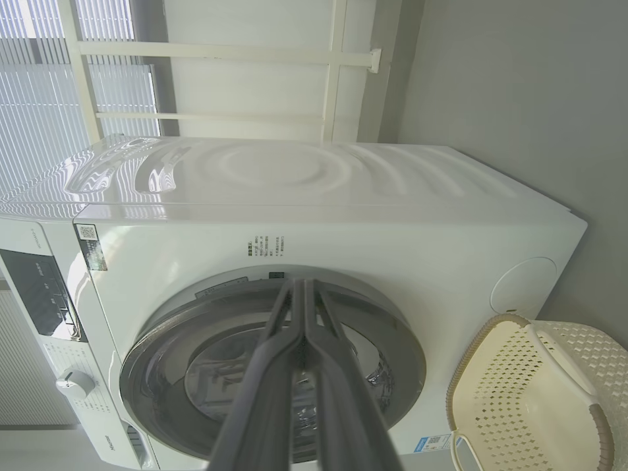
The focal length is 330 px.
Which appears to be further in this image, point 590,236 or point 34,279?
point 590,236

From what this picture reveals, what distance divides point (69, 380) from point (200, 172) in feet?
1.32

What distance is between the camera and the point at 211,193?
1.557ft

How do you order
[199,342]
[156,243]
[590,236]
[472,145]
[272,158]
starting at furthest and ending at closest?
[472,145] > [272,158] > [590,236] > [199,342] > [156,243]

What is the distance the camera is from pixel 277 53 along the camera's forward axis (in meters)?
1.18

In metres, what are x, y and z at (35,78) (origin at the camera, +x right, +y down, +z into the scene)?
(-1.054, -0.597, 1.164)

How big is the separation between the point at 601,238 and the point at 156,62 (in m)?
1.39

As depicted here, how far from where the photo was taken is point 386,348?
1.570ft

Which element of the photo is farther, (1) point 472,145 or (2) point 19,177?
(2) point 19,177

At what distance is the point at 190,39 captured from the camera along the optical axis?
1.15 meters

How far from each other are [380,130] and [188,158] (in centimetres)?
78.2

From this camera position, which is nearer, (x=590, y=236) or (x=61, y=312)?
(x=61, y=312)

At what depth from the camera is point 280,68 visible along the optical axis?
1.22 m

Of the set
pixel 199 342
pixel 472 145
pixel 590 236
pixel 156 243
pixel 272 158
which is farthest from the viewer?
pixel 472 145

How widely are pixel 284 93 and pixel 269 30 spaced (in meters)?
0.20

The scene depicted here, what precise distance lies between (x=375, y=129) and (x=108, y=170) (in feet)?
3.07

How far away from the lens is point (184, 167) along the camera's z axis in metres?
0.57

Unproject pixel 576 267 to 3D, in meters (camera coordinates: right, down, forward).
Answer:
(0.415, 0.050, 0.523)

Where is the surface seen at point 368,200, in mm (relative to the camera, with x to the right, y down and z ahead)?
(79, -51, 491)

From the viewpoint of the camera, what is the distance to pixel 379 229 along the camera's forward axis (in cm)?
43.4

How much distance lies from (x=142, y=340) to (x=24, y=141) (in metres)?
1.37

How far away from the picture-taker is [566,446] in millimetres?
514

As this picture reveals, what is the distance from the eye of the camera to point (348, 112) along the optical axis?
1356 mm
